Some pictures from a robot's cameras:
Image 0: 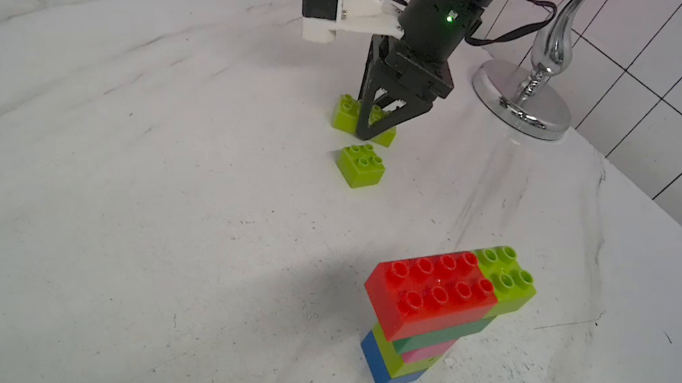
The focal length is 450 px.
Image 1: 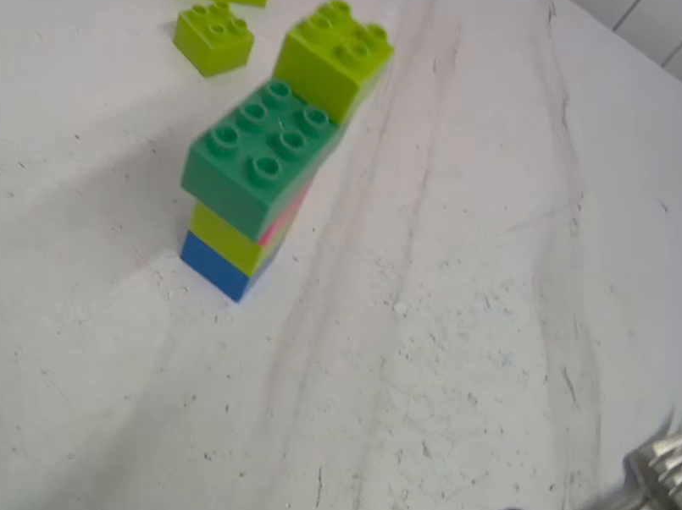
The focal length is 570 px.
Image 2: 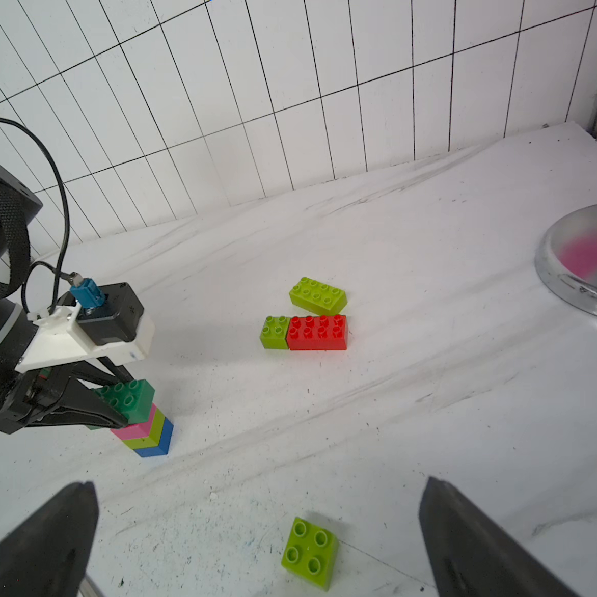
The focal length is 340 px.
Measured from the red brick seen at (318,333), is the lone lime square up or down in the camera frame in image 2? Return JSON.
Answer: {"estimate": "down"}
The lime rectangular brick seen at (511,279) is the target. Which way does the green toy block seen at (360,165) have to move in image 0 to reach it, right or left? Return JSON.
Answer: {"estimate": "right"}
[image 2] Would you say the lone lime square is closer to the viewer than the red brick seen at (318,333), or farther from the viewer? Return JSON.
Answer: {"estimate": "closer"}
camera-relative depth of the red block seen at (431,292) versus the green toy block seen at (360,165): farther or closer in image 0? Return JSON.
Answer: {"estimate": "closer"}
